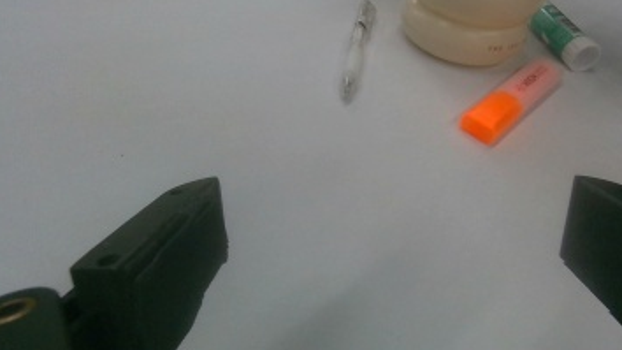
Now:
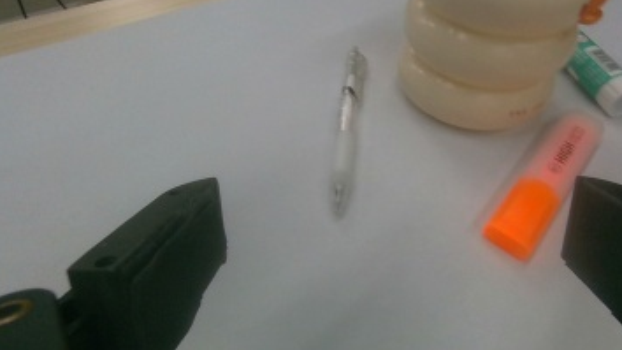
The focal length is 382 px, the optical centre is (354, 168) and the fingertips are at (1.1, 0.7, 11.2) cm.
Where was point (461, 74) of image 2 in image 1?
[453, 11]
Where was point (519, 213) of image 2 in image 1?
[488, 108]
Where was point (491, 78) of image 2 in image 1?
[476, 13]
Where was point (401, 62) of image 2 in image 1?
[405, 10]
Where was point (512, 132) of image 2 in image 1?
[491, 69]
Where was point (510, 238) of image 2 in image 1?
[479, 122]
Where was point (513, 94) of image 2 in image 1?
[493, 31]
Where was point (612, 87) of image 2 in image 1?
[573, 44]
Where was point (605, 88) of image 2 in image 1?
[568, 46]
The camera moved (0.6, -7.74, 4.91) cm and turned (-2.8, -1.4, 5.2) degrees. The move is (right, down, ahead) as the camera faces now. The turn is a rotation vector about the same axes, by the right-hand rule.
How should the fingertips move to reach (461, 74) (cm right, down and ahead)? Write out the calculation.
In image 1: (453, 11)
Lens distortion: small
Corrected for the turn = (453, 11) rotated by (2.8, 1.4, -5.2) degrees = (449, -21)
Parallax in y = -21 - 74 = -95 px
Pixels from centre = -21 - 168 = -189 px
Depth = (focal length · move down - pixels from centre · move ahead) / parallax = (382 · (-7.74) - (-189) · 4.91) / (-95) = (-2956.68 - (-927.99)) / (-95) = -2028.69 / (-95) = 21.4 cm
Right of the camera = (x - centre x) · depth / focal length = (461 - 354) · 21.4 / 382 = 6.0 cm
Down from the camera = (y - centre y) · depth / focal length = (74 - 168) · 21.4 / 382 = -5.3 cm
Offset = (right, down, depth) - fingertips = (6.0, -5.3, 21.4) - (1.1, 0.7, 11.2) = (4.9, -6.0, 10.2) cm
If I closed now, would that point be between the fingertips? no
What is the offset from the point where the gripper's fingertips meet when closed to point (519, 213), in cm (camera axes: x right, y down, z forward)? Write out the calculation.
In image 1: (488, 108)
Lens distortion: small
Corrected for the turn = (488, 108) rotated by (2.8, 1.4, -5.2) degrees = (493, 76)
Parallax in y = 76 - 213 = -137 px
Pixels from centre = 76 - 168 = -92 px
Depth = (focal length · move down - pixels from centre · move ahead) / parallax = (382 · (-7.74) - (-92) · 4.91) / (-137) = (-2956.68 - (-451.72)) / (-137) = -2504.96 / (-137) = 18.3 cm
Right of the camera = (x - centre x) · depth / focal length = (519 - 354) · 18.3 / 382 = 7.9 cm
Down from the camera = (y - centre y) · depth / focal length = (213 - 168) · 18.3 / 382 = 2.2 cm
Offset = (right, down, depth) - fingertips = (7.9, 2.2, 18.3) - (1.1, 0.7, 11.2) = (6.8, 1.5, 7.1) cm
If I closed now, would that point be between the fingertips? no
